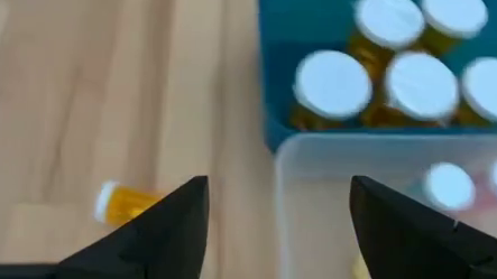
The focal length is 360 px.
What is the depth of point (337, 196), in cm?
26.1
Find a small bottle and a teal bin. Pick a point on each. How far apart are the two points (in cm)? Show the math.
Small bottle: pixel (452, 6), depth ≈ 25.2 cm
Teal bin: pixel (305, 0), depth ≈ 27.4 cm
Difference in the image plane ≈ 10.0 cm
Depth difference = 27.4 - 25.2 = 2.2 cm
Total distance = √(difference in the image plane² + depth difference²) = √(10.0² + 2.2²) = 10.2 cm
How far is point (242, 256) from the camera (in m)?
0.240
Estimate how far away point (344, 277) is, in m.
0.239
